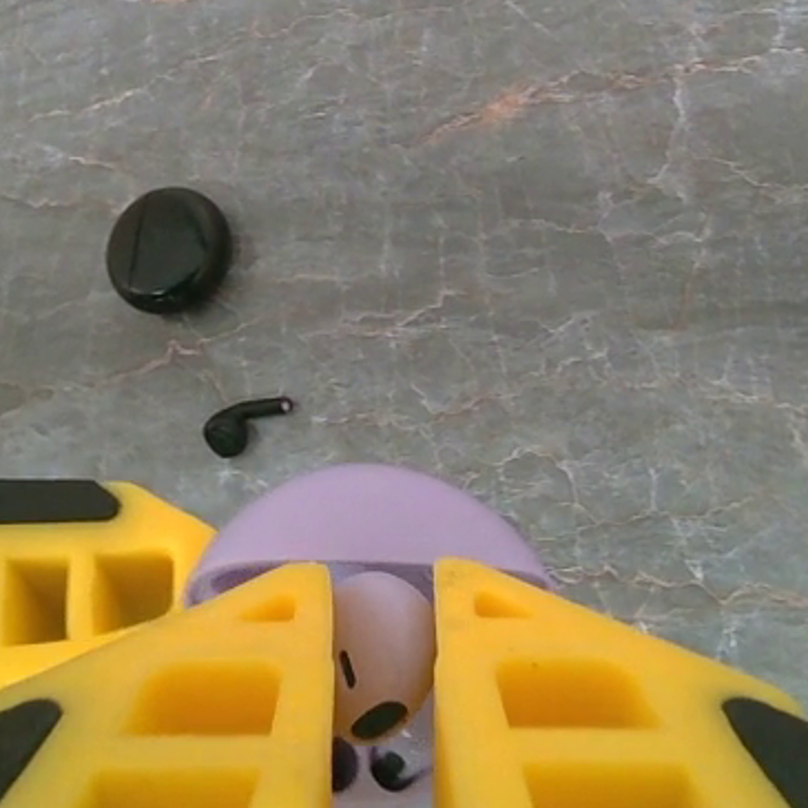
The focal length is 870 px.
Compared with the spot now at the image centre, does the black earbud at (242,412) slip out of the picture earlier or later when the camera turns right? Earlier.
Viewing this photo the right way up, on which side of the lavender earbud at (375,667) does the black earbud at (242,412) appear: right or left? Left.
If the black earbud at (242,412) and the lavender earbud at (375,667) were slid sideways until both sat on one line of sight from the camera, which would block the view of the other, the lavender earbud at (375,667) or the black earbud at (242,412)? The lavender earbud.
